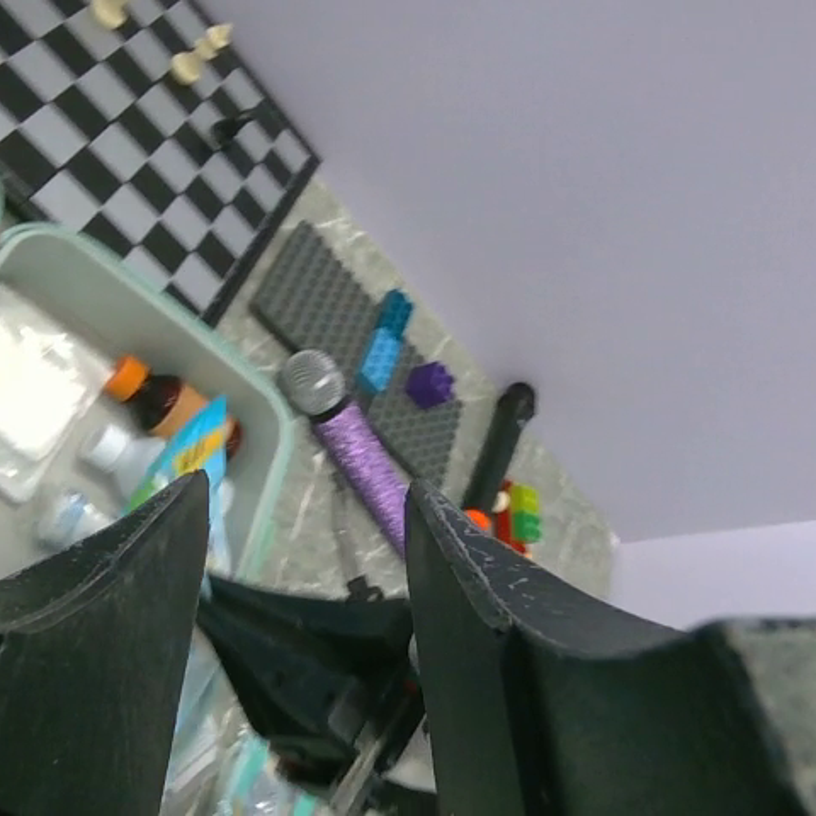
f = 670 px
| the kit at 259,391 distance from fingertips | 32.5 cm |
